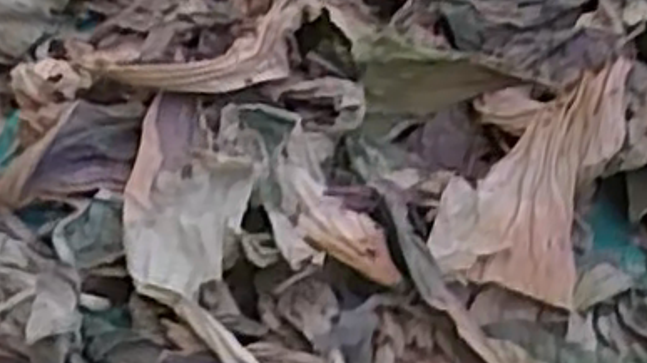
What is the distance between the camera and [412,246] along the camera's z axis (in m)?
0.788

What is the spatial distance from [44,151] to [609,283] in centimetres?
45.3

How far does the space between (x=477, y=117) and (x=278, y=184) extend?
0.194 meters

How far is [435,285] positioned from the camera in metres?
0.768

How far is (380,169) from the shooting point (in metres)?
0.884

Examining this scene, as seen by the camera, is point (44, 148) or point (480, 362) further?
point (44, 148)

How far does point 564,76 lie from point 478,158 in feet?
0.336

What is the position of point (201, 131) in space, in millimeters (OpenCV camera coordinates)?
(-100, -42, 918)

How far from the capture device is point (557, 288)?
0.807 metres

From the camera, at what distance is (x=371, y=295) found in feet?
2.570

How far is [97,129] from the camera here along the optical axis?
0.905m

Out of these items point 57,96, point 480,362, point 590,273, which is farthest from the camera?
point 57,96

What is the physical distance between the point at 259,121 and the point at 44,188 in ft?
0.576

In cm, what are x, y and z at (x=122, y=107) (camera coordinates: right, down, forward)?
(-16.4, -6.1, 92.3)

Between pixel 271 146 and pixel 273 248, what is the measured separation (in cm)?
10.9

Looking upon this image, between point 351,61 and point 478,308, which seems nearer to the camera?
point 478,308

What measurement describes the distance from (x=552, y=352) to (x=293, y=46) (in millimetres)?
322

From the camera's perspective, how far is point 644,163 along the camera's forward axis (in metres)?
0.877

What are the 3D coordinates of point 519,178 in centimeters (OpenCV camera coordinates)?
(15.1, -0.2, 84.2)

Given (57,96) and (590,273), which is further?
(57,96)

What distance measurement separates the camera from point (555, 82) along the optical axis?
899 millimetres

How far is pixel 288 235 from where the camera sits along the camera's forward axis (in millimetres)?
794

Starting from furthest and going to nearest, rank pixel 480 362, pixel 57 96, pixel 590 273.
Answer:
pixel 57 96
pixel 590 273
pixel 480 362
